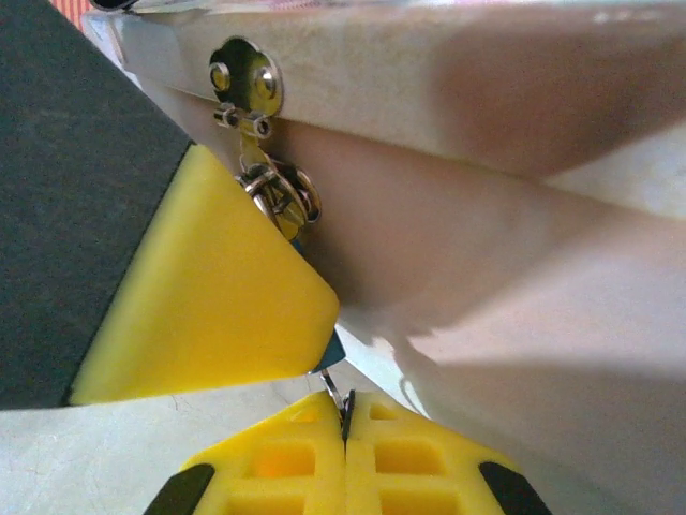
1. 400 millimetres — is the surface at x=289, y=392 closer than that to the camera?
Yes.
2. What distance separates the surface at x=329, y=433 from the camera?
73 millimetres.
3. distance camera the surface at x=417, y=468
72 millimetres.
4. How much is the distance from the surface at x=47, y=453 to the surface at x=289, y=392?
163 millimetres.
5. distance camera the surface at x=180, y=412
216 millimetres.
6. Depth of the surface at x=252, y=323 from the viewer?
63 millimetres.
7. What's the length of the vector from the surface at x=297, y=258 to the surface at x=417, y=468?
42 millimetres.
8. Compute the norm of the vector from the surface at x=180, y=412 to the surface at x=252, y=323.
181 millimetres.
